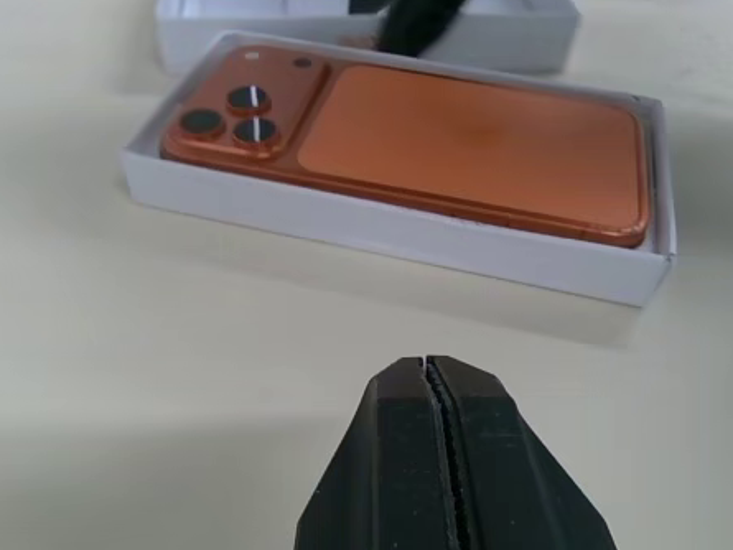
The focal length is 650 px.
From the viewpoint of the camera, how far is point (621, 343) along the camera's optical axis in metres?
0.186

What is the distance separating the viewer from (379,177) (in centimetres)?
20.3

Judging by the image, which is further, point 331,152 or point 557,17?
point 557,17

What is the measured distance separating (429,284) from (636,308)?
63 millimetres

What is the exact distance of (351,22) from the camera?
10.91 inches

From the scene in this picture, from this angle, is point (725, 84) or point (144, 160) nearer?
point (144, 160)

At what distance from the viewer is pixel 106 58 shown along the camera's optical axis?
0.944 feet

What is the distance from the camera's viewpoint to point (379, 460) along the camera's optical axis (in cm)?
6.6

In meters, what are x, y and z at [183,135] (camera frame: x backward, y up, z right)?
(-0.210, 0.044, -0.058)

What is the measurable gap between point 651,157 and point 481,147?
62 mm

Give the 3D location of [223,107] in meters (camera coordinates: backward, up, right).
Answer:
(-0.224, 0.056, -0.048)

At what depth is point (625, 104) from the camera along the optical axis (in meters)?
0.244

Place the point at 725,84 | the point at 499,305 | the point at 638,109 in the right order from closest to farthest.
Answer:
the point at 499,305, the point at 638,109, the point at 725,84

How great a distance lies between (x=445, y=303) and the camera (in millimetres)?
193

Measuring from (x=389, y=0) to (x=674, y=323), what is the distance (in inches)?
6.86

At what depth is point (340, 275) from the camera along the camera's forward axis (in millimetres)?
199

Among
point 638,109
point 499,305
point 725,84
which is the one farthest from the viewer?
point 725,84

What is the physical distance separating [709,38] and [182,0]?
0.863ft

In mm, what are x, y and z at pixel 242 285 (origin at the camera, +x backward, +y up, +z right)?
(-194, -3, -37)

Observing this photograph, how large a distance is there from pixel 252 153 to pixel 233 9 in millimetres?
144

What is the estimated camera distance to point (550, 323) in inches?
7.50

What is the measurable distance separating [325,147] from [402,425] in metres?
0.153

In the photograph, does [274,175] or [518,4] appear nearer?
[274,175]
